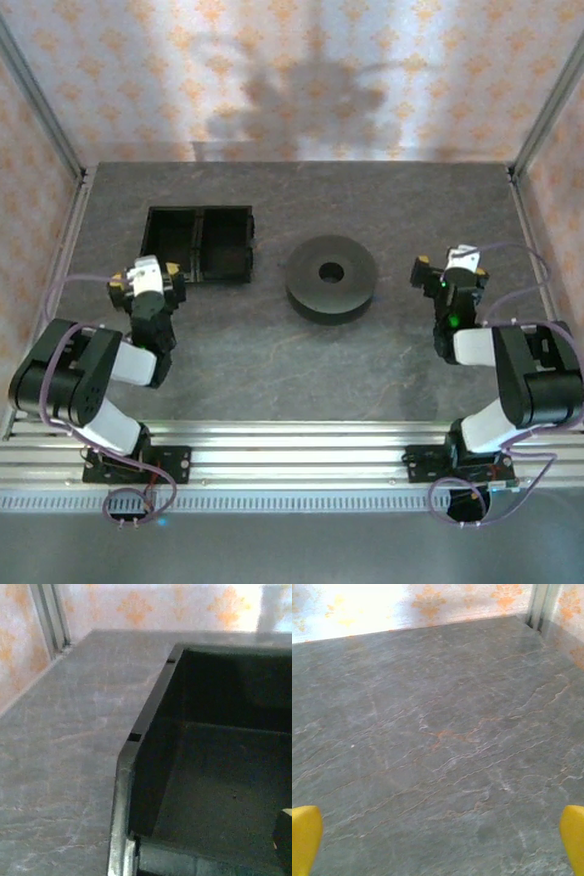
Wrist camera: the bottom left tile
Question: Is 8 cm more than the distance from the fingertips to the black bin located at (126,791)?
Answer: yep

